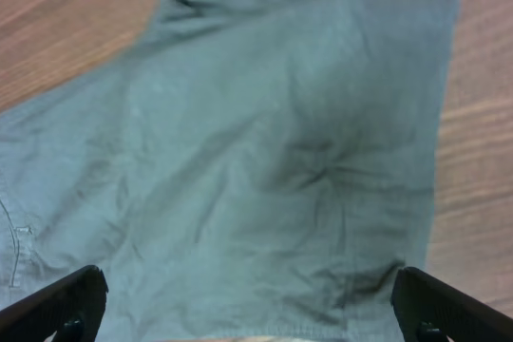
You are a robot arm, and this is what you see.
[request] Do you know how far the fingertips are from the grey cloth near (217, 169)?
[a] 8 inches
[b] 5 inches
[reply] a
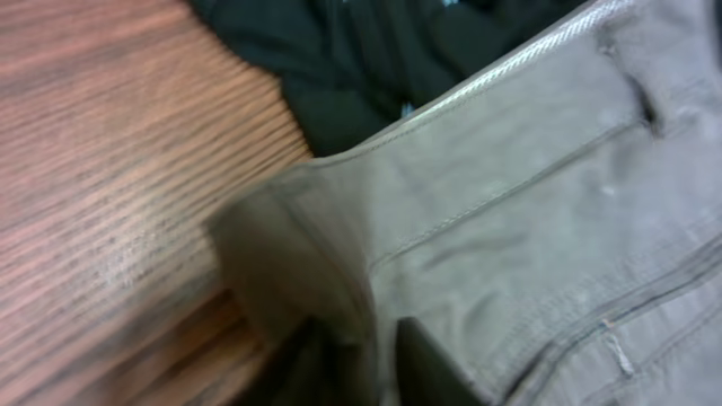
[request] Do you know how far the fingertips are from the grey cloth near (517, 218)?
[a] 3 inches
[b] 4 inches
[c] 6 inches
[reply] a
